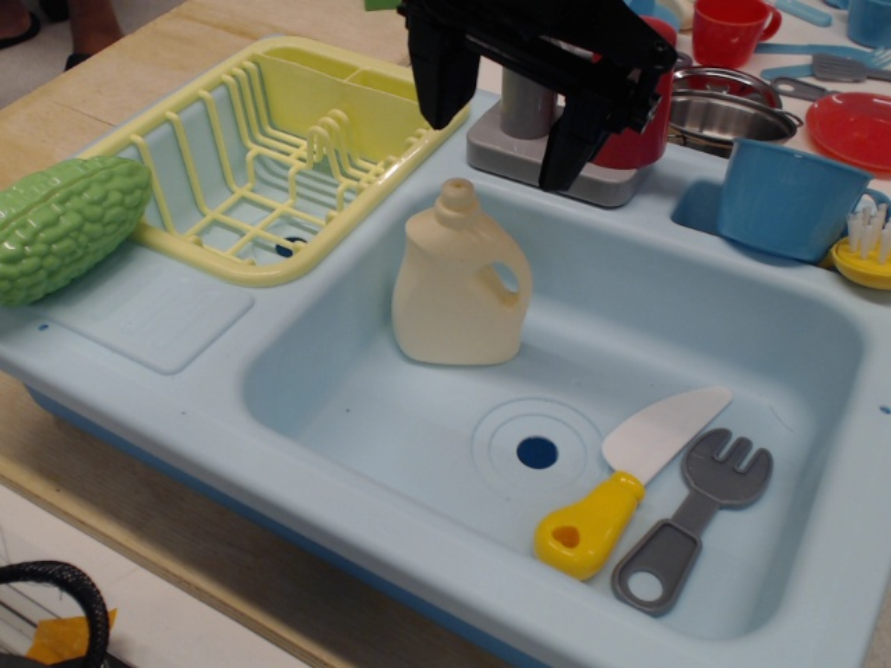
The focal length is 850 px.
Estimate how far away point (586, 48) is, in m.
0.26
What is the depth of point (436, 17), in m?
0.29
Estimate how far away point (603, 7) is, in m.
0.27
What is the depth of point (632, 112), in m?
0.27
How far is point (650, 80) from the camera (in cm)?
26.2
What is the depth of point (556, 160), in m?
0.29
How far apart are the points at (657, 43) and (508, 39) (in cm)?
5.0
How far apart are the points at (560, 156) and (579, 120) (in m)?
0.02
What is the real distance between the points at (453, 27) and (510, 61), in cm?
2.5
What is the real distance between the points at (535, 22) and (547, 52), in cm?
2.0
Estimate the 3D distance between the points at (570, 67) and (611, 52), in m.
0.02
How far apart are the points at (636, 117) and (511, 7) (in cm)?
5.2
